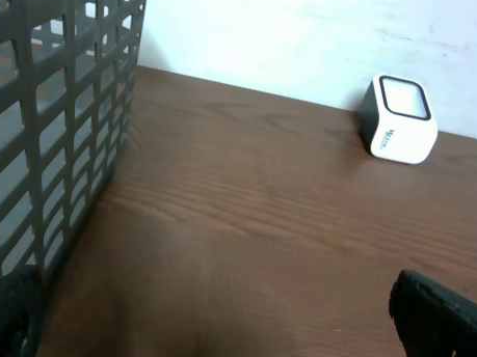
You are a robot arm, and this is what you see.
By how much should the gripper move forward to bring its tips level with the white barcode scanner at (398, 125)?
371 millimetres
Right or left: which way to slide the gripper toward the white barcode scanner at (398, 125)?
right
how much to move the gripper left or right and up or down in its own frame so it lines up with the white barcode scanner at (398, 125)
right: 235 millimetres, down: 74 millimetres
